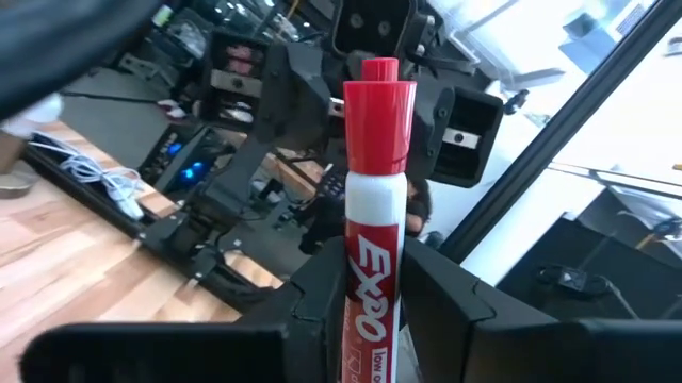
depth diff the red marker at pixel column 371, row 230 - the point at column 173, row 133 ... -2.27 m
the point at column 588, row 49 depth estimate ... 2.68 m
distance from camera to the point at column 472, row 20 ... 3.93 m
